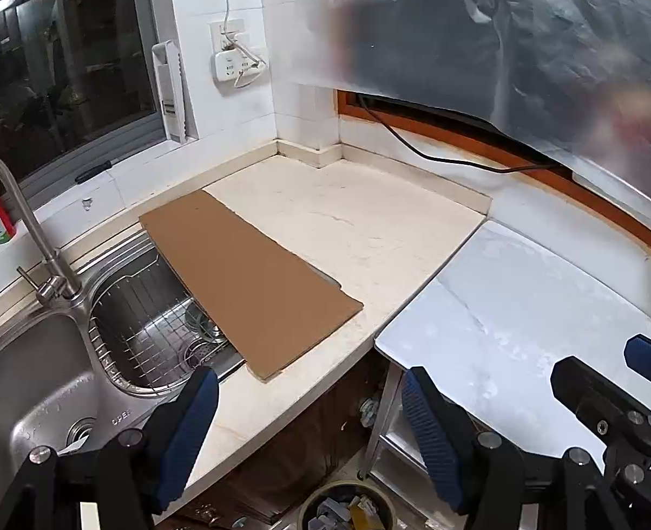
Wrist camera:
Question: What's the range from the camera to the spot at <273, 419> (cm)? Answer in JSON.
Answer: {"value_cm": 33.1}

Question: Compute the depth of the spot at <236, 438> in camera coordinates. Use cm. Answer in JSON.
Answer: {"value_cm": 31.1}

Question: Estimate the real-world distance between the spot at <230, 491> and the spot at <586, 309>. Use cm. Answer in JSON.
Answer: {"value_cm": 63.2}

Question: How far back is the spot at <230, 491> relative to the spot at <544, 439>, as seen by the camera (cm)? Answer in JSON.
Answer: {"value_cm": 10.3}

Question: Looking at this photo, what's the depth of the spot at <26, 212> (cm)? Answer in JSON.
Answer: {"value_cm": 37.1}

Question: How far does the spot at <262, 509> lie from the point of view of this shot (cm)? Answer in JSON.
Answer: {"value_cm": 55.6}

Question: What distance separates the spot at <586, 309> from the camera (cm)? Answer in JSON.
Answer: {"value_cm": 42.7}

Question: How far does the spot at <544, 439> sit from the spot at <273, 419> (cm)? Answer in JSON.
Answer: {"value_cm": 32.0}

